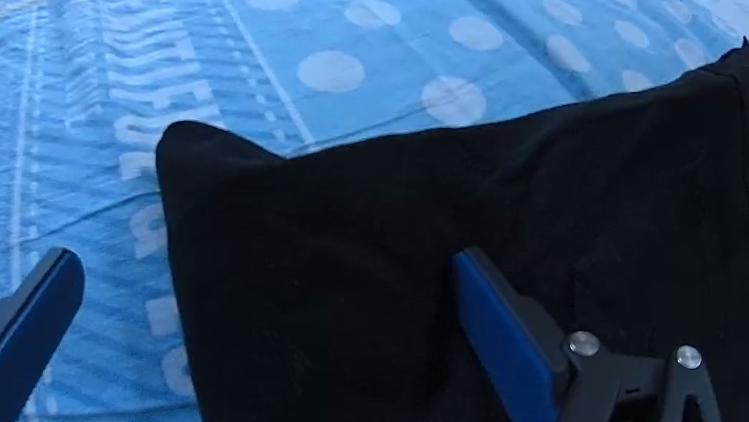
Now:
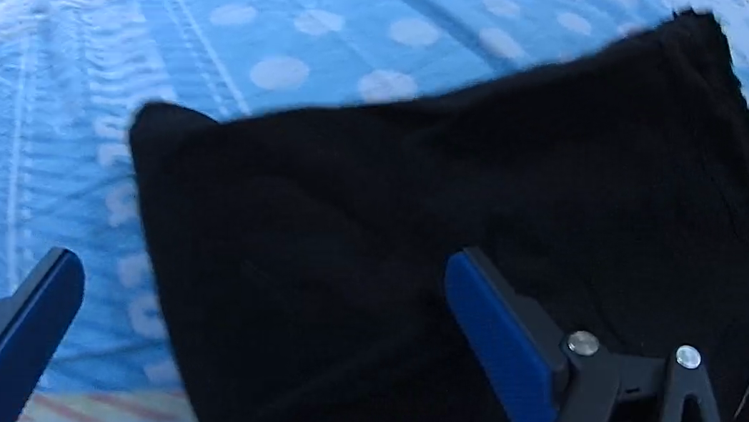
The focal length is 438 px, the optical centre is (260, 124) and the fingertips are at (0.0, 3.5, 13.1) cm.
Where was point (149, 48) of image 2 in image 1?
[177, 32]
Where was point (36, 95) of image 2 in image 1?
[44, 82]
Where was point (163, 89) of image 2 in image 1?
[194, 83]
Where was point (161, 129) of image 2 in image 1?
[192, 155]
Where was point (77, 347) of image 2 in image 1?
[101, 403]
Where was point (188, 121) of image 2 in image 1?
[225, 150]
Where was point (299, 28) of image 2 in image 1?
[350, 18]
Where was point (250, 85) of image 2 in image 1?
[298, 84]
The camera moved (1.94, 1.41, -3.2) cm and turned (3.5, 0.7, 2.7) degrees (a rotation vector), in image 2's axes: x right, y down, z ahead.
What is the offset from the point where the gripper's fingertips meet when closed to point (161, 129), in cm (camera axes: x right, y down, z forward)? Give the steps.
Same point in image 1: (192, 155)
Lens distortion: small
Corrected for the turn = (192, 155) rotated by (-3.5, -0.7, -2.7) degrees = (188, 185)
Shift in y = 185 - 129 = 56 px
Pixels from centre = 185 - 124 = 61 px
Depth = (focal length · move down - pixels from centre · move ahead) / shift = (438 · 1.41 - 61 · (-3.2)) / 56 = (617.58 - (-195.2)) / 56 = 812.78 / 56 = 14.5 cm
Right of the camera = (x - centre x) · depth / focal length = (161 - 260) · 14.5 / 438 = -3.3 cm
Down from the camera = (y - centre y) · depth / focal length = (129 - 124) · 14.5 / 438 = 0.2 cm
From the fingertips = (right, down, depth) - fingertips = (-3.3, 0.2, 14.5) - (0.0, 3.5, 13.1) = (-3.3, -3.3, 1.4) cm
Between the fingers? no
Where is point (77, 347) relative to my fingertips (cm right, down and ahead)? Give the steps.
Same point in image 1: (101, 403)
Lens distortion: too large to triangulate
Depth by eye ≈ 13.6 cm
Right of the camera ≈ -6.7 cm
Down from the camera ≈ 8.2 cm
From the fingertips = (right, down, depth) - fingertips = (-6.7, 8.2, 13.6) - (0.0, 3.5, 13.1) = (-6.7, 4.7, 0.5) cm
Between the fingers? no
